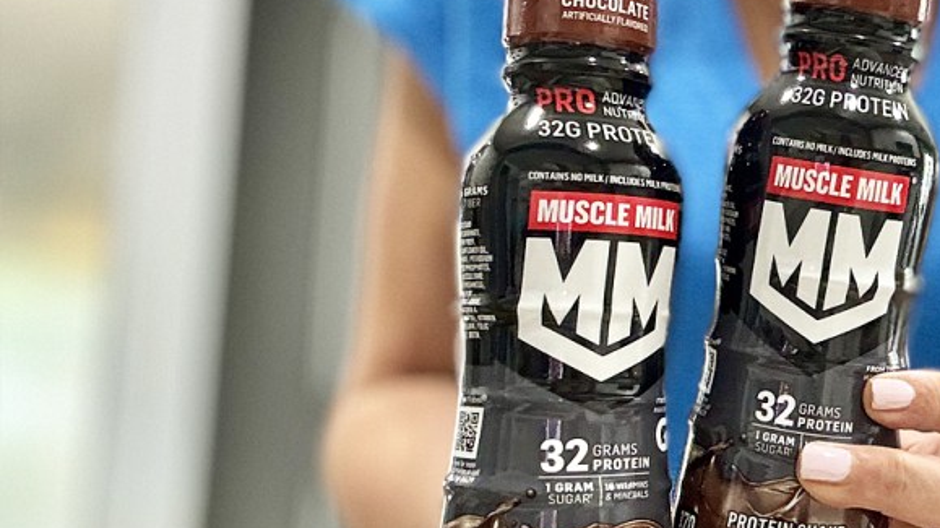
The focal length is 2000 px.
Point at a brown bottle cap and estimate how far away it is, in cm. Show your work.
Location: (580, 10)
Opposite edges: (505, 4), (656, 17)
Apparent size = sqrt((656 - 505)^2 + (17 - 4)^2) = 152 px
Real size ≈ 3.9 cm
Depth = focal length * real size / apparent size = 2000 * 3.9 / 152 = 51.3 cm
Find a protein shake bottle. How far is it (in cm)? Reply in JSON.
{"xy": [564, 350], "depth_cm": 52.1}
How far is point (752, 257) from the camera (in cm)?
53.4
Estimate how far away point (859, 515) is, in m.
0.538
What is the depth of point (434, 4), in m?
0.713
